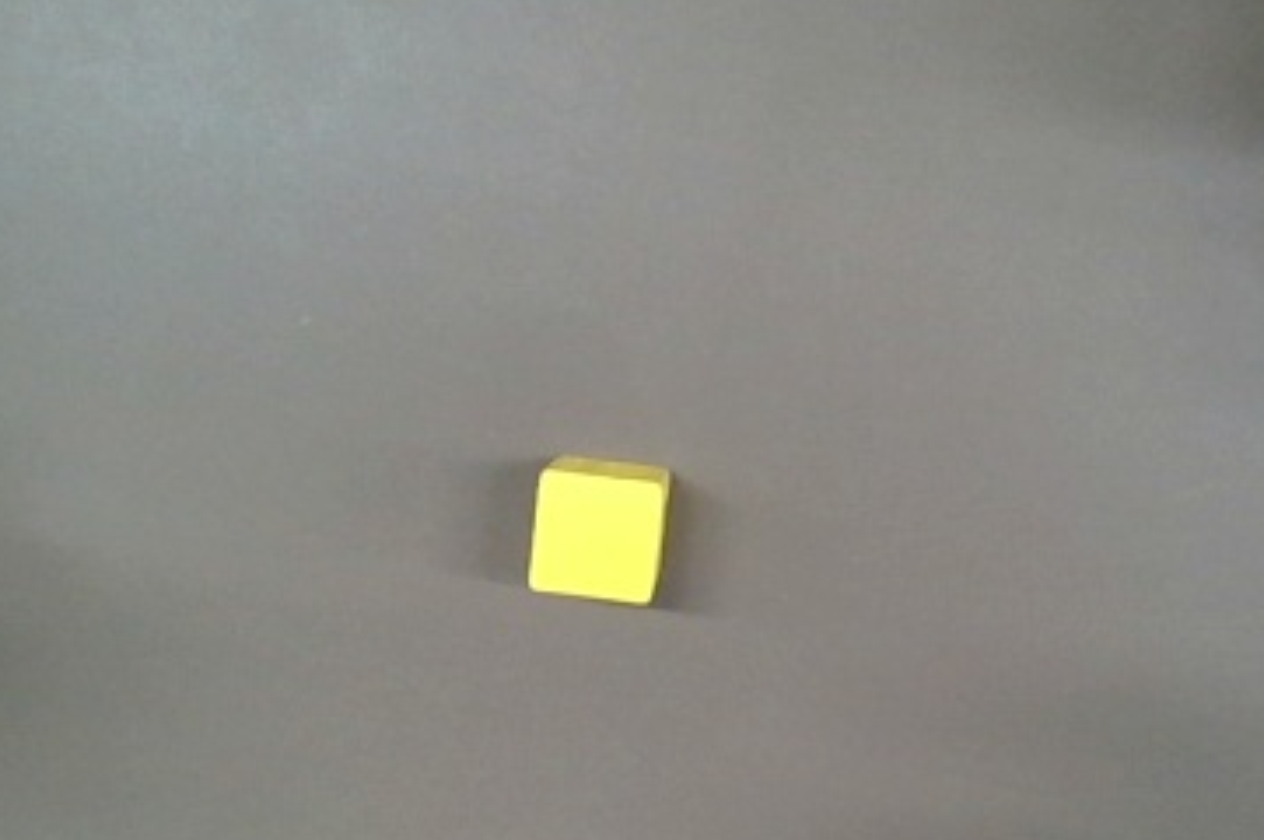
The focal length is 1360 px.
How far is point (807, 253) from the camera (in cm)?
56.6
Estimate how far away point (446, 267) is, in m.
0.570
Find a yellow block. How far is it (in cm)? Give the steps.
Position in the image: (600, 519)
Edges: (590, 595), (607, 463)
Size in the image = √((607 − 590)² + (595 − 463)²) = 133 px
Physical size ≈ 5.3 cm
Distance from the camera = focal length × physical size ÷ size in the image = 1360 × 5.3 ÷ 133 = 54.2 cm
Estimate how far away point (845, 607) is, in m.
0.590
